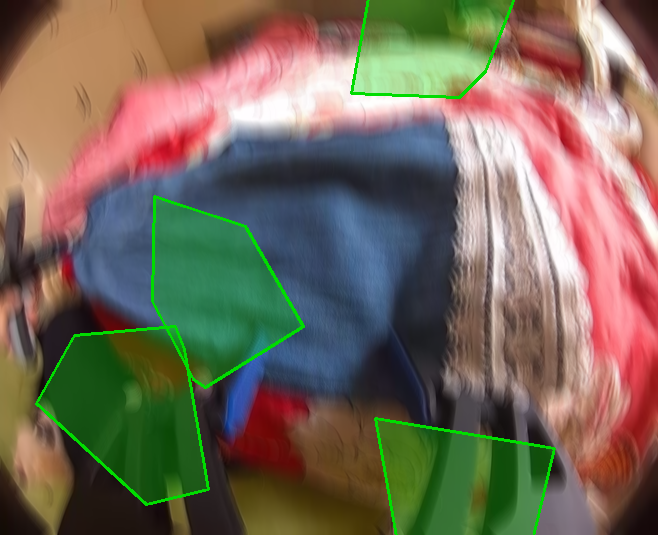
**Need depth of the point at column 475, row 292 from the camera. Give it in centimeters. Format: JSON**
{"value_cm": 10.1}

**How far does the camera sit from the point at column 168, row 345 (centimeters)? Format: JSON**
{"value_cm": 14.1}

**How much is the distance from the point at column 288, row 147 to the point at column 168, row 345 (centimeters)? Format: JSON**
{"value_cm": 16.8}

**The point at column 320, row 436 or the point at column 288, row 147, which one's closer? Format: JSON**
{"value": "point at column 320, row 436"}

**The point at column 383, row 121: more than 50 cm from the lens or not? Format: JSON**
{"value": false}

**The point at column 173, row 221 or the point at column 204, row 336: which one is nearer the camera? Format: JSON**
{"value": "point at column 204, row 336"}

